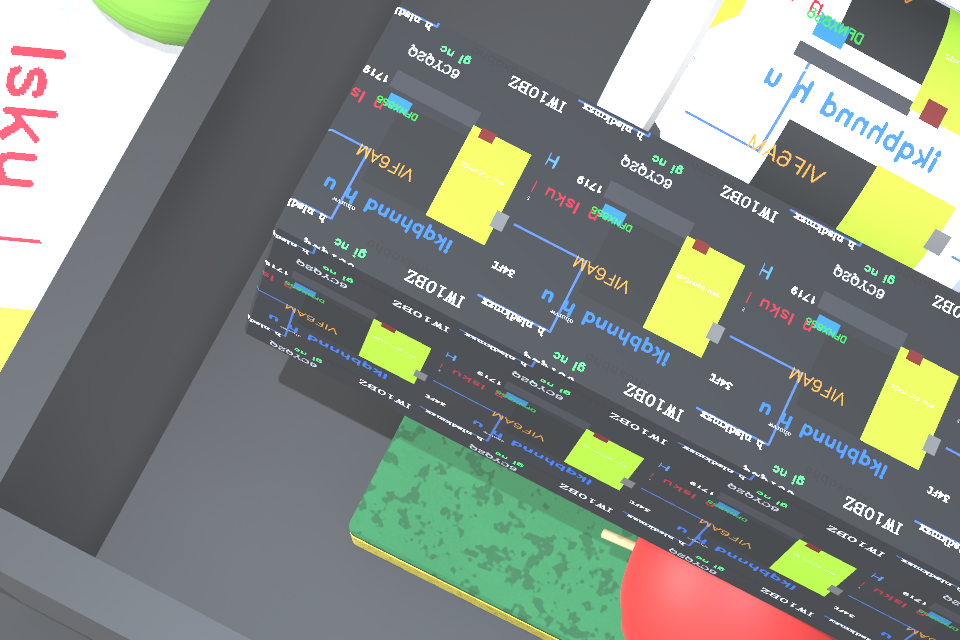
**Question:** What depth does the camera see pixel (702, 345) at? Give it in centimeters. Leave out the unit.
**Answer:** 63

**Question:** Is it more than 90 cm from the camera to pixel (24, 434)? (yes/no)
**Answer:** no

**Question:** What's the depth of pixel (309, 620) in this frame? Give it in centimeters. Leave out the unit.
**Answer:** 82

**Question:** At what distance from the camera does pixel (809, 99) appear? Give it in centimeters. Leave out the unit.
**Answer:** 74

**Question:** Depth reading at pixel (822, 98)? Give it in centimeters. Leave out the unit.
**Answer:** 74

